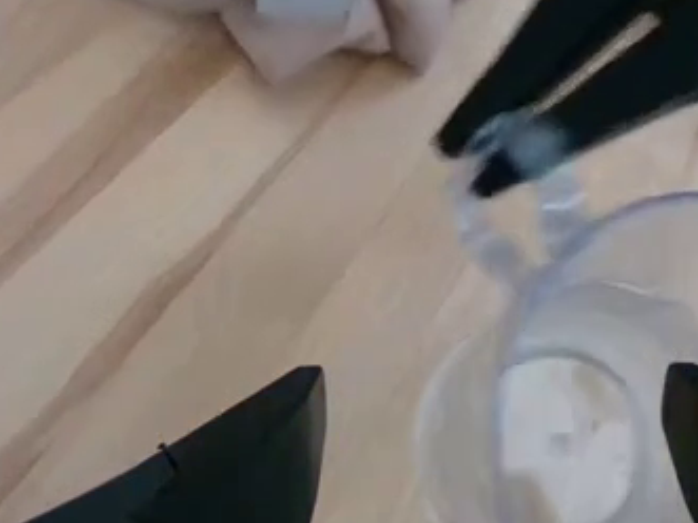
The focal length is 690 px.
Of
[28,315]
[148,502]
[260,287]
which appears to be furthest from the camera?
[260,287]

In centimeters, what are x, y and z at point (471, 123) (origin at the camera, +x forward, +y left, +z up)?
(11.6, -2.1, 2.4)

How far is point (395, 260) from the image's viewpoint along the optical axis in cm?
31.1

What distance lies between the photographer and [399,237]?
12.44 inches

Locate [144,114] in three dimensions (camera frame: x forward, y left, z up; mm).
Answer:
(293, 83, 60)

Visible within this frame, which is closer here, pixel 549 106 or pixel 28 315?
pixel 549 106

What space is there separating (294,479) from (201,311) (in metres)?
0.190

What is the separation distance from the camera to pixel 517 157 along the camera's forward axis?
0.113 meters

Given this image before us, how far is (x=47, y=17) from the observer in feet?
0.964

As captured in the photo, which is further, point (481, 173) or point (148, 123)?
point (148, 123)

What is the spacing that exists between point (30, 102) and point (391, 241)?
15.5 centimetres

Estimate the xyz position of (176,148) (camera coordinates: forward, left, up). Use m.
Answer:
(0.293, 0.070, 0.046)

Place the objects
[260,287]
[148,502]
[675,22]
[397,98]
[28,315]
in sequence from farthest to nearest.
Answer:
[397,98] → [260,287] → [28,315] → [675,22] → [148,502]

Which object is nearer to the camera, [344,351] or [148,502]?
[148,502]

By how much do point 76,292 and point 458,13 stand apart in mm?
255

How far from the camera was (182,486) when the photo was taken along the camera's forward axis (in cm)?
6.8

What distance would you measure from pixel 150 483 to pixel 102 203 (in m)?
0.223

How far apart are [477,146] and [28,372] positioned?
0.190m

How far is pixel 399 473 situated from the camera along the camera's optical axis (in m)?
0.275

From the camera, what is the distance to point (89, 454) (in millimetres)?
240

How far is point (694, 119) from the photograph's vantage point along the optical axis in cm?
43.4

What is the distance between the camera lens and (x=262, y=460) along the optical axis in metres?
0.077

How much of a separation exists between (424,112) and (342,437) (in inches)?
6.69
